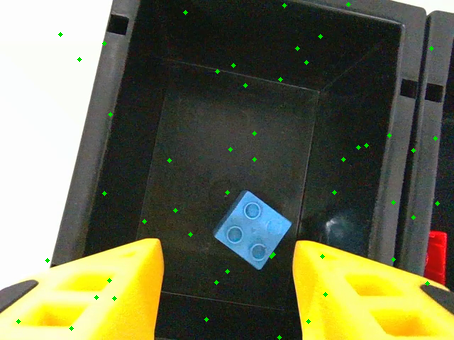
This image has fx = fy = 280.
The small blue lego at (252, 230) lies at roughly 6.0 inches from the camera.
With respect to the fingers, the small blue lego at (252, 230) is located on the right.
